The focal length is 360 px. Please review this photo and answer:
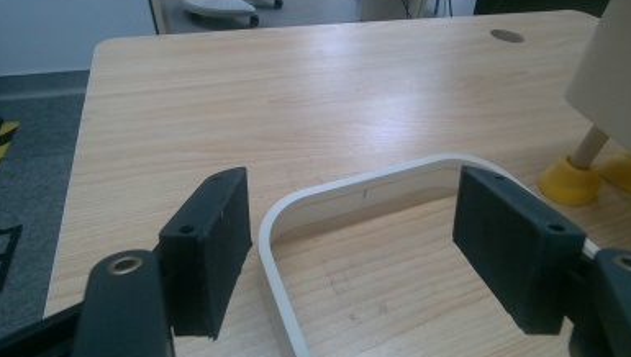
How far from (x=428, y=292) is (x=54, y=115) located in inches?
57.54

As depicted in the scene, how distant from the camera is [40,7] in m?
1.16

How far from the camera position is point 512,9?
135.1 cm

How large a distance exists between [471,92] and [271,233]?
296mm

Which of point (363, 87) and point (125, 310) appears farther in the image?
point (363, 87)

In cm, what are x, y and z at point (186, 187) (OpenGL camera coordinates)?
(-9.2, -0.6, -25.3)

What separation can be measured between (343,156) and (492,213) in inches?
8.22

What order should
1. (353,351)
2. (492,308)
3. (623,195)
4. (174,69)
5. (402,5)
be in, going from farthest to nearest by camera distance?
(402,5), (174,69), (623,195), (492,308), (353,351)

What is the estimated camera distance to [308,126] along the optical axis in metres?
0.32

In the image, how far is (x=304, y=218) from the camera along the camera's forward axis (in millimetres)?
228

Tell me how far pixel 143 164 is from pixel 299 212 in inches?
5.21

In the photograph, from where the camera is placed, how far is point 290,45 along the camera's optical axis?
0.44 m

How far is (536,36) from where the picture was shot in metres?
0.53

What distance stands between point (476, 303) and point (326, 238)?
3.69 inches

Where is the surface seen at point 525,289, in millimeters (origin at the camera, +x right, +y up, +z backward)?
(43, -23, -73)

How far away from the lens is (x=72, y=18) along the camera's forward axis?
1212mm

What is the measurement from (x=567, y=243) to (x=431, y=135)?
26.5 cm

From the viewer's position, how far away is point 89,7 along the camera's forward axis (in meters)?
1.21

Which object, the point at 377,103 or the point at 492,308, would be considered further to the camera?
the point at 377,103

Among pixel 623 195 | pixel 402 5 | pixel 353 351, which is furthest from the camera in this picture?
pixel 402 5

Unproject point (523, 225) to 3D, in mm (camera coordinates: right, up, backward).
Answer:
(43, -10, -73)

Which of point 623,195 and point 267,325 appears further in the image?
point 623,195

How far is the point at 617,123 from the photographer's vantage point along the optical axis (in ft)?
0.67
